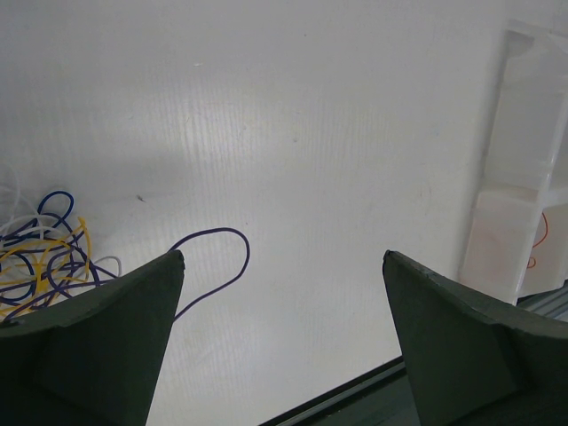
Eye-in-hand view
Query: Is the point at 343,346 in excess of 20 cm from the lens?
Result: yes
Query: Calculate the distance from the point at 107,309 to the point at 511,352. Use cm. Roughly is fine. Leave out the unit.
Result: 9
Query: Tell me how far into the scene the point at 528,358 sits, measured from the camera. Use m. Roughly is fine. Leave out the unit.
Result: 0.06
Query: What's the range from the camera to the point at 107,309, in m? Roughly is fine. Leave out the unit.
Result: 0.09
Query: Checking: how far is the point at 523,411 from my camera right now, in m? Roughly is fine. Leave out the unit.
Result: 0.07
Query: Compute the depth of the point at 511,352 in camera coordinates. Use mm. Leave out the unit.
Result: 65
